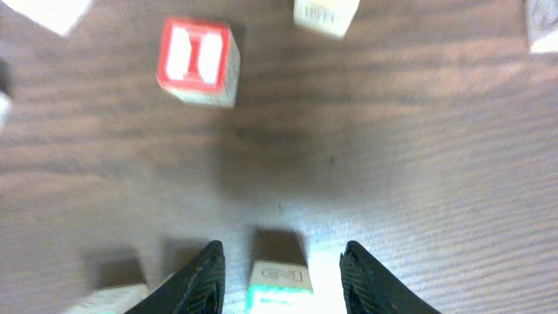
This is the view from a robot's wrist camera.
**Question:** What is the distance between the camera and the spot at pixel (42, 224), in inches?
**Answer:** Roughly 6.2 in.

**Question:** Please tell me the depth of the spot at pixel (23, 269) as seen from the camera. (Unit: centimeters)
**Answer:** Depth: 15.7 cm.

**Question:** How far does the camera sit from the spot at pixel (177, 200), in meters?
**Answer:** Roughly 0.157 m from the viewpoint.

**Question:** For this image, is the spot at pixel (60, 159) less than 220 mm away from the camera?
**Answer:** yes

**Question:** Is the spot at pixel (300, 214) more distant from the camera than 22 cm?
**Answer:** no

